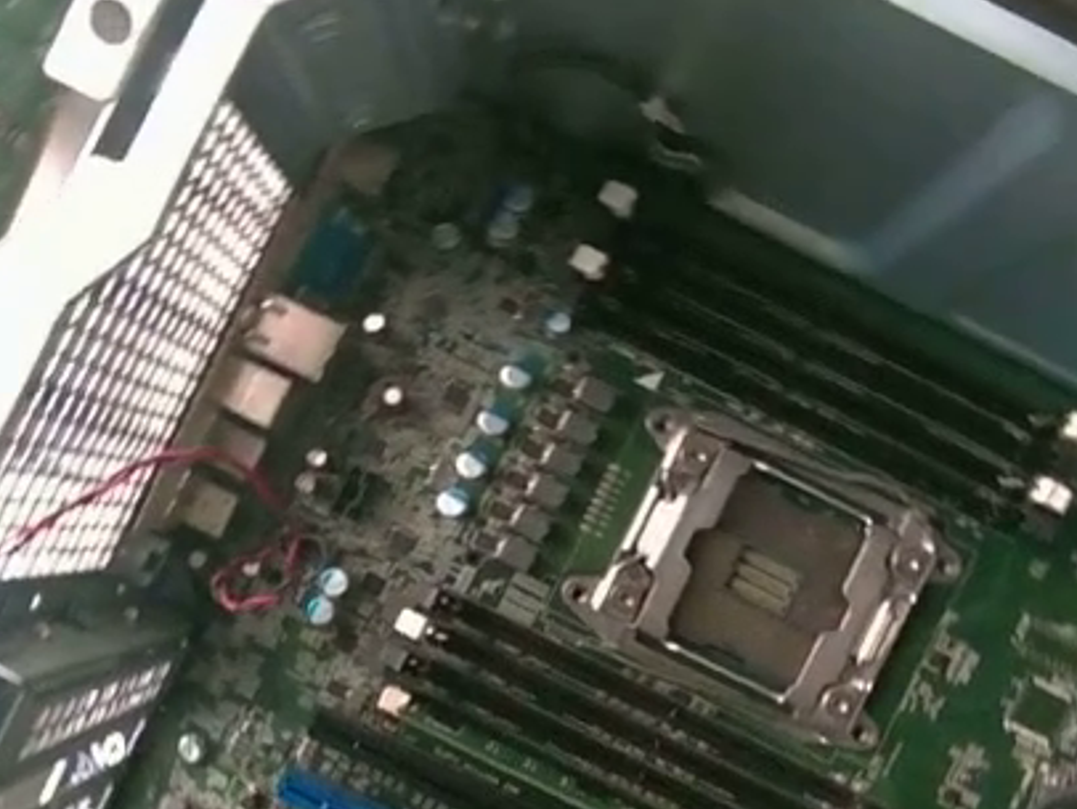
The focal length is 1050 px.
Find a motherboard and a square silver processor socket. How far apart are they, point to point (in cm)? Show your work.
Motherboard: at (653, 566), depth: about 30.8 cm
Square silver processor socket: at (767, 574), depth: about 31.4 cm
Offset across the image: about 3.5 cm
Depth offset = 31.4 - 30.8 = 0.6 cm
Distance = sqrt(offset across the image^2 + depth offset^2) = sqrt(3.5^2 + 0.6^2) = 3.6 cm
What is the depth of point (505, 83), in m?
0.294
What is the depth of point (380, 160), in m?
0.293
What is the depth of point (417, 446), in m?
0.317
